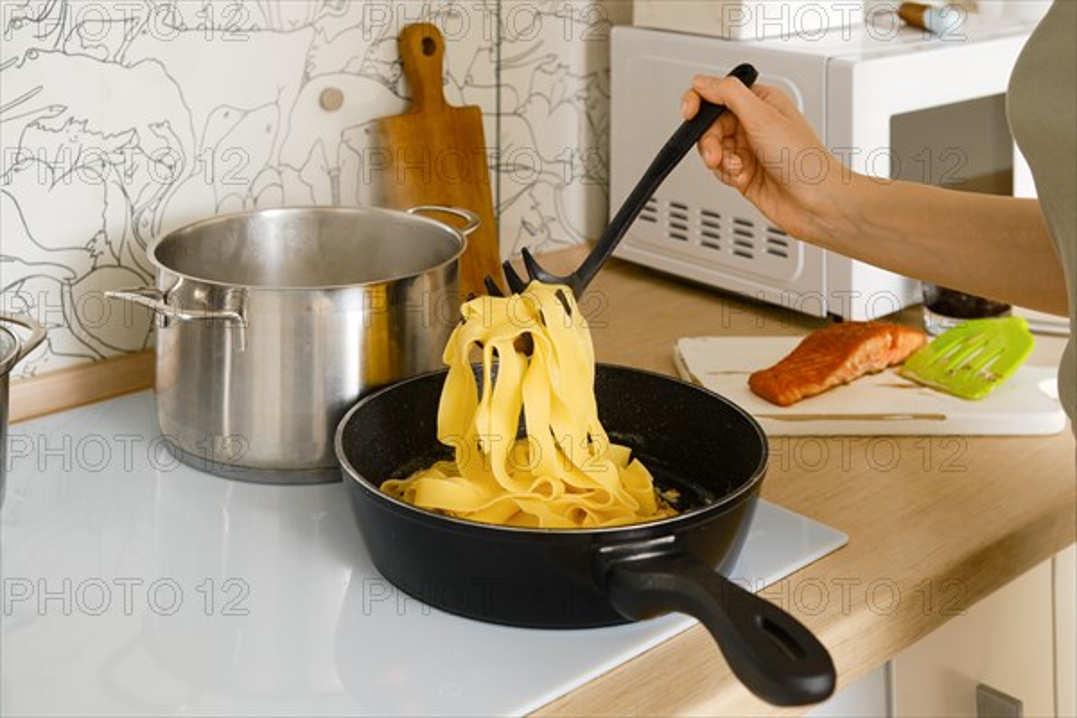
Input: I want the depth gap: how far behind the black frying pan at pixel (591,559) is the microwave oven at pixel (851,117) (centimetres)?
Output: That's about 52 cm.
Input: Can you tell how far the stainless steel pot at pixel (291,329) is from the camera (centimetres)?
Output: Its depth is about 169 cm.
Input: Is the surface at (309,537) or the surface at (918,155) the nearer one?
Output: Looks like the surface at (309,537).
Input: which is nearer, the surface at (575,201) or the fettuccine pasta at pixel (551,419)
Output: That's the fettuccine pasta at pixel (551,419).
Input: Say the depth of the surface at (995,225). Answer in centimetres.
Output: Maybe 164 cm.
